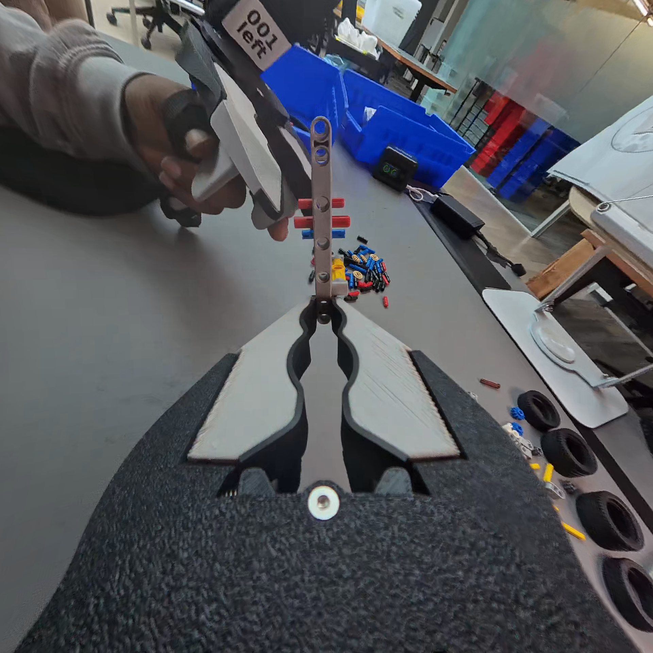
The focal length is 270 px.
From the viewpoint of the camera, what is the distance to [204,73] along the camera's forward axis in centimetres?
14.3

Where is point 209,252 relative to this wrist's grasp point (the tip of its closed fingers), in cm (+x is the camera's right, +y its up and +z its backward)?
(-11.4, 5.7, -11.5)

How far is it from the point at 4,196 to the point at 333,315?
0.291 m

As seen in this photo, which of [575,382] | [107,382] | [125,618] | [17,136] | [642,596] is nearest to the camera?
[125,618]

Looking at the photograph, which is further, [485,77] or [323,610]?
[485,77]

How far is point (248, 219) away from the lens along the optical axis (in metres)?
0.322

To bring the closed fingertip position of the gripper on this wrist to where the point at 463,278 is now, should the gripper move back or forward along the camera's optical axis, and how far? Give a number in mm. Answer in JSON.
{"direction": "forward", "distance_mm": 297}

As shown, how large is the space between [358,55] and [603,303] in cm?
334.6

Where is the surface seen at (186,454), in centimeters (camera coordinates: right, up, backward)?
(-3.3, -3.0, -6.4)

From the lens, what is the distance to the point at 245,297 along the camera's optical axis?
25.1 centimetres

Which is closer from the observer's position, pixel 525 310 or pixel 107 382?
pixel 107 382

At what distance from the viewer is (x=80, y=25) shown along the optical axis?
0.206m

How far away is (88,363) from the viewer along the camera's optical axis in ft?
0.564

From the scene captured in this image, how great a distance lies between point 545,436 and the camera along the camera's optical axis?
0.286 metres

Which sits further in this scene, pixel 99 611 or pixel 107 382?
pixel 107 382

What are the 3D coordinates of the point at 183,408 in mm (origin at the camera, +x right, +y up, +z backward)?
(-39, -23, -75)

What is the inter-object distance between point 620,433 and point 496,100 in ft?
18.700

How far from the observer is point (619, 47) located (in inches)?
113.45

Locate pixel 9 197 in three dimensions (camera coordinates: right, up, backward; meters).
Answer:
(-0.253, 0.103, -0.219)

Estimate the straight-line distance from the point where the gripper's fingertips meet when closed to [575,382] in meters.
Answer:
0.428

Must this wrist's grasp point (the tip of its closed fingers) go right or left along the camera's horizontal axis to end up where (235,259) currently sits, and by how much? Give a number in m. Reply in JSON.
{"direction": "left", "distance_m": 0.092}

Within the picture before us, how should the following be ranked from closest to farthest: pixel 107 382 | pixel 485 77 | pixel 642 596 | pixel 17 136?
pixel 107 382
pixel 642 596
pixel 17 136
pixel 485 77

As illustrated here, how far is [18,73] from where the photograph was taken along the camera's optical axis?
0.202 m

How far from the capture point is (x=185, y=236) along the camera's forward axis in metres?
0.269

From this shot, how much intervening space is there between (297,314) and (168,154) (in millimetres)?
198

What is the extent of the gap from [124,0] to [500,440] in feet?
14.983

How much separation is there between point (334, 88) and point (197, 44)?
0.521 meters
